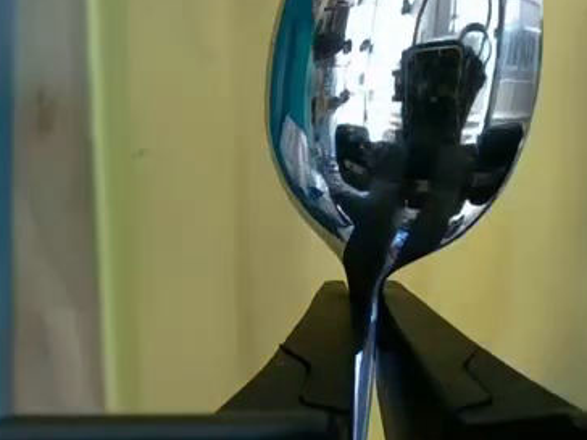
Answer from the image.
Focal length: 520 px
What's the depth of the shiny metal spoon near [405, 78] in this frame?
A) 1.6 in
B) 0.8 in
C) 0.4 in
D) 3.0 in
D
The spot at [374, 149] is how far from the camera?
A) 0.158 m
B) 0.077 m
B
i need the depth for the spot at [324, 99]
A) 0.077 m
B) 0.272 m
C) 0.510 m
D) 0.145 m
A
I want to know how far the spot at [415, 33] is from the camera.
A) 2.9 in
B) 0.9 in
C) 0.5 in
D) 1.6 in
A
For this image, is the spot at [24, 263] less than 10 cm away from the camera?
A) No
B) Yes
A
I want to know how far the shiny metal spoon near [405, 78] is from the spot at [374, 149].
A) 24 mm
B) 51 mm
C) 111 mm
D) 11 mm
D
